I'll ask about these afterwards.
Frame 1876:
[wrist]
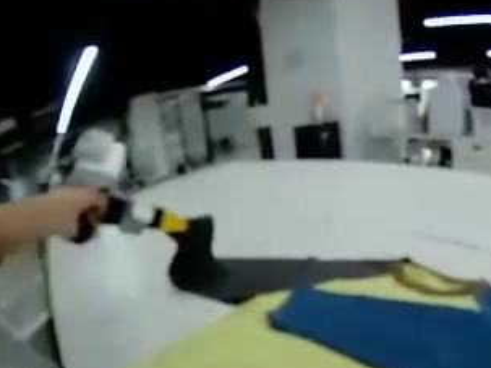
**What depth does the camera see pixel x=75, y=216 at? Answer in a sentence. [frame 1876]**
The range from the camera to pixel x=75, y=216 is 39.9 cm.

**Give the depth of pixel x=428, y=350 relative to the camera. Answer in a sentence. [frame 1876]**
In camera coordinates, pixel x=428, y=350 has a depth of 25.0 cm.

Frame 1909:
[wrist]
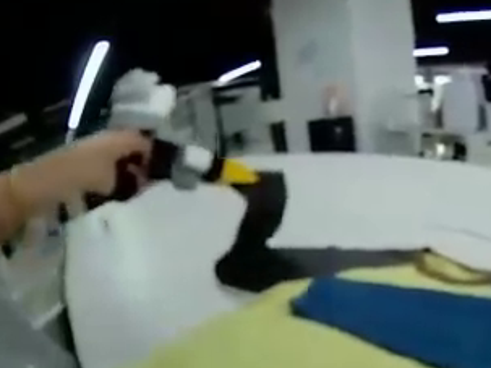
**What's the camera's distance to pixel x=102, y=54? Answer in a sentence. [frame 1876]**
Pixel x=102, y=54 lies at roughly 506.3 cm from the camera.

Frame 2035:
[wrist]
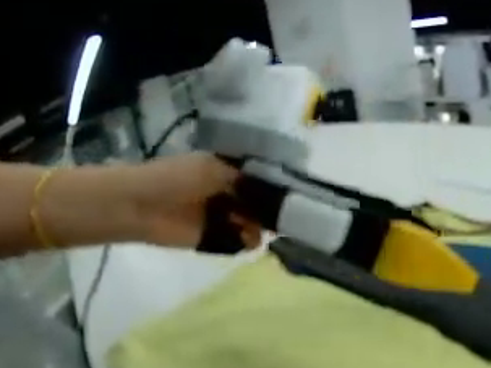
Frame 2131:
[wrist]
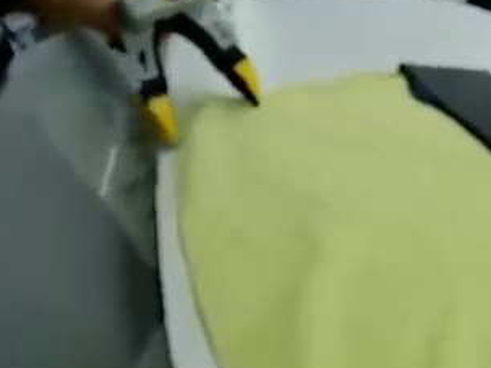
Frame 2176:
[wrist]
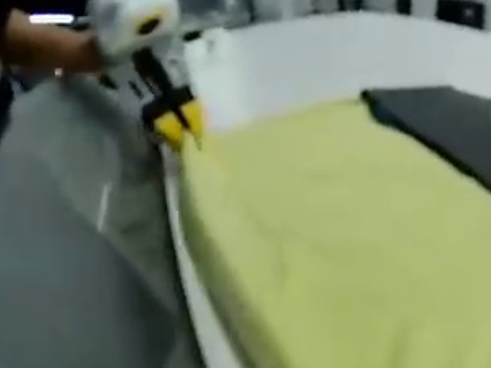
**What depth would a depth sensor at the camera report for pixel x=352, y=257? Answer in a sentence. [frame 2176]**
The z-distance from the camera to pixel x=352, y=257 is 16.8 cm.

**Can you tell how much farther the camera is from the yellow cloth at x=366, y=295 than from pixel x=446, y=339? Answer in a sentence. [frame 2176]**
The front-to-back separation from pixel x=446, y=339 back to the yellow cloth at x=366, y=295 is 3.2 cm.

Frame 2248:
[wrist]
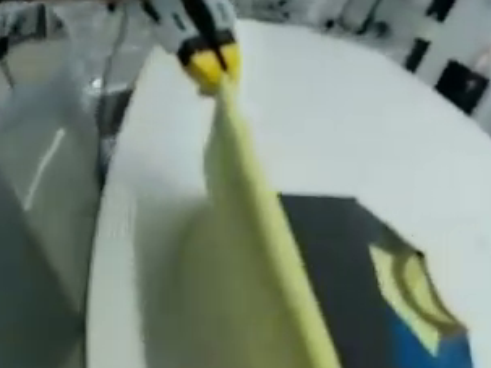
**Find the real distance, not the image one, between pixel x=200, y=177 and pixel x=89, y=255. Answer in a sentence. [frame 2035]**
The real-world distance between pixel x=200, y=177 and pixel x=89, y=255 is approximately 66.9 cm.

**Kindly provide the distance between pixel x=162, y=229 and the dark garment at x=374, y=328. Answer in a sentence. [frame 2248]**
The segment joining pixel x=162, y=229 and the dark garment at x=374, y=328 has a length of 24.3 cm.

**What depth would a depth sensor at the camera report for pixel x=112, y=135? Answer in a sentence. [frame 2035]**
The camera is separated from pixel x=112, y=135 by 541.9 cm.

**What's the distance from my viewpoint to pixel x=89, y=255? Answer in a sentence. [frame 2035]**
Relative to the camera, pixel x=89, y=255 sits at a depth of 75.4 cm.

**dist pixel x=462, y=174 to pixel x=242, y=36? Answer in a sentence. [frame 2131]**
In the real scene, pixel x=462, y=174 and pixel x=242, y=36 are separated by 56.0 cm, point to point.

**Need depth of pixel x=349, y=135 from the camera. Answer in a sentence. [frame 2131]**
Relative to the camera, pixel x=349, y=135 sits at a depth of 25.8 cm.

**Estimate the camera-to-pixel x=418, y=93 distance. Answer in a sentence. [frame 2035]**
Measured from the camera, pixel x=418, y=93 is 245.2 cm away.

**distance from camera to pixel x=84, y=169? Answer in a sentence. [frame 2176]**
Seen from the camera, pixel x=84, y=169 lies at a depth of 37.7 cm.

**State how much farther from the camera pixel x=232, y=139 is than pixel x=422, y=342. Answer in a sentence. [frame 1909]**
Taking pixel x=422, y=342 as the reference, pixel x=232, y=139 is farther away by 632.0 cm.

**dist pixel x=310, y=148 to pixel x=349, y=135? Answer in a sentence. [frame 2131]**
The real-world distance between pixel x=310, y=148 and pixel x=349, y=135 is approximately 3.5 cm.

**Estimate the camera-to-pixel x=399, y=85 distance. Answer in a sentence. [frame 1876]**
Relative to the camera, pixel x=399, y=85 sits at a depth of 323.1 cm.

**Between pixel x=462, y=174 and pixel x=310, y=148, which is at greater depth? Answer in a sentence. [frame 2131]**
Of pixel x=462, y=174 and pixel x=310, y=148, the one farther from the camera is pixel x=310, y=148.

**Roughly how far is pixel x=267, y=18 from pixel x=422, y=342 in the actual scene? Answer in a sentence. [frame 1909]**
Pixel x=267, y=18 and pixel x=422, y=342 are 373.5 cm apart.

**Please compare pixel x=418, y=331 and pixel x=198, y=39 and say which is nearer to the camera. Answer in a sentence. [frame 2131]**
Depth-wise, of pixel x=418, y=331 and pixel x=198, y=39, the nearer is pixel x=418, y=331.

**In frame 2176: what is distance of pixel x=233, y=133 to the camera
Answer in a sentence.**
The z-distance from the camera to pixel x=233, y=133 is 36.2 cm.

